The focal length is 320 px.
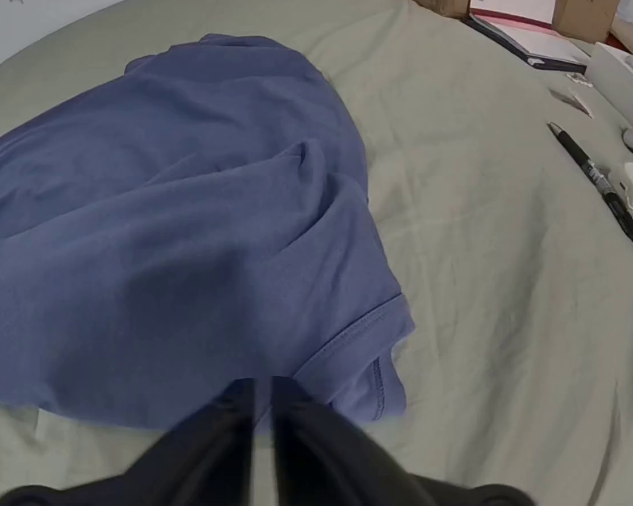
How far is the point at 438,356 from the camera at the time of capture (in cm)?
15.6

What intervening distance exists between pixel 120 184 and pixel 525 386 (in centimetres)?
29.4

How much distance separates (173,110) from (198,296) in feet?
0.588

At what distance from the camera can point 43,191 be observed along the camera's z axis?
0.205m

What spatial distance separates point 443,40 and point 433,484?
44.4 cm

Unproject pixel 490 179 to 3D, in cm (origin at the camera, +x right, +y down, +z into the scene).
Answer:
(13.0, -5.3, 21.7)

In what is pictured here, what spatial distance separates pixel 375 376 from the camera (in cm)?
14.8

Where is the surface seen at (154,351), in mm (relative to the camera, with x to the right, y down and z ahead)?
(-83, 53, 149)

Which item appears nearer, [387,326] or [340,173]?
[387,326]

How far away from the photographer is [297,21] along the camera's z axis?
361mm

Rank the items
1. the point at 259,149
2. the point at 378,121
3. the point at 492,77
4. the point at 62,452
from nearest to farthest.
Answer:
the point at 62,452 < the point at 259,149 < the point at 378,121 < the point at 492,77

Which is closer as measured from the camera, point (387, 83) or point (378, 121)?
point (378, 121)

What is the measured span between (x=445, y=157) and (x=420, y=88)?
0.309 feet

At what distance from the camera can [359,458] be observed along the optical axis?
0.214ft

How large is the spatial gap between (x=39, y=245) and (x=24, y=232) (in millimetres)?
35

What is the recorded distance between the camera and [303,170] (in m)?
0.198

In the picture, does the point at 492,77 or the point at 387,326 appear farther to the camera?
the point at 492,77

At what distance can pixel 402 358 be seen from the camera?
15.7 centimetres

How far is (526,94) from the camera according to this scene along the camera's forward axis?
281mm

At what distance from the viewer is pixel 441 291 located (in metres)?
0.174

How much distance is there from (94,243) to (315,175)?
14.6 cm

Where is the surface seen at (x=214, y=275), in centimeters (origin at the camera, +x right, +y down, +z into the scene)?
(-5.5, 1.2, 16.7)

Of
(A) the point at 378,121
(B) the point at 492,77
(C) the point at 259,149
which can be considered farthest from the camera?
(B) the point at 492,77
